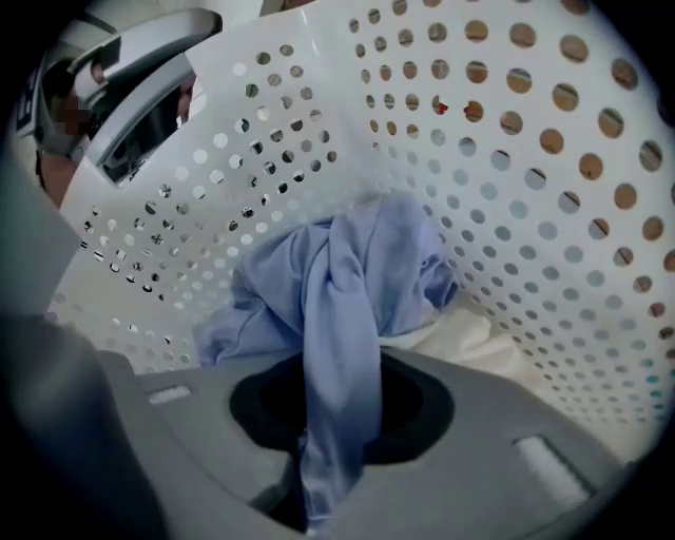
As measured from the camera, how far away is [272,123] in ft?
0.258

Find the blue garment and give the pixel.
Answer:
(347,275)

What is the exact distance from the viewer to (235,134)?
0.072m

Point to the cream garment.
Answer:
(480, 341)
